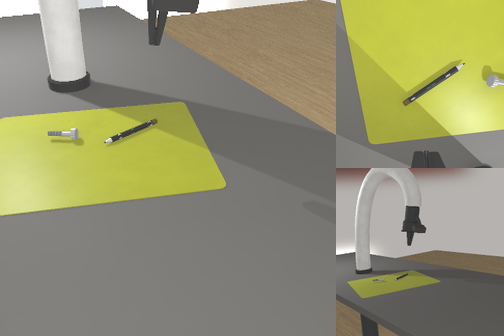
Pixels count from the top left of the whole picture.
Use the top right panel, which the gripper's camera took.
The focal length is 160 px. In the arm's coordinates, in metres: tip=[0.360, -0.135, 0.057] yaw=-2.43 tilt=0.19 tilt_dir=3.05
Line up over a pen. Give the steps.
Pen: at (432, 84)
Spot straight below the gripper: (405, 70)
Offset right in the image ≈ 0.040 m
Offset up in the image ≈ -0.020 m
Image right, in the arm's axes = (cos(yaw), sin(yaw)) = (cos(-2.43), sin(-2.43)) = (-0.757, -0.653)
Image up, in the arm's axes = (-sin(yaw), cos(yaw)) = (0.653, -0.757)
Move = offset right × image right + offset up × image up = 0.040 × (-0.757, -0.653) + (-0.020) × (0.653, -0.757) = (-0.043, -0.011) m
Target = tip + move = (0.360, -0.135) + (-0.043, -0.011) = (0.317, -0.146) m
Distance to move = √((-0.043)² + (-0.011)²) = 0.044 m
Lined up before the move (within 0.02 m)? 0.044 ≥ 0.02, so no
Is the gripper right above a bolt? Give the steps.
Bolt: at (495, 81)
Spot straight below the gripper: (405, 70)
Offset right in the image ≈ 0.130 m
Offset up in the image ≈ -0.012 m
Image right, in the arm's axes = (cos(yaw), sin(yaw)) = (cos(-2.43), sin(-2.43)) = (-0.757, -0.653)
Image up, in the arm's axes = (-sin(yaw), cos(yaw)) = (0.653, -0.757)
Move = offset right × image right + offset up × image up = 0.130 × (-0.757, -0.653) + (-0.012) × (0.653, -0.757) = (-0.106, -0.076) m
Target = tip + move = (0.360, -0.135) + (-0.106, -0.076) = (0.254, -0.211) m
Distance to move = √((-0.106)² + (-0.076)²) = 0.130 m
Lined up (within 0.02 m)? 0.130 ≥ 0.02, so no
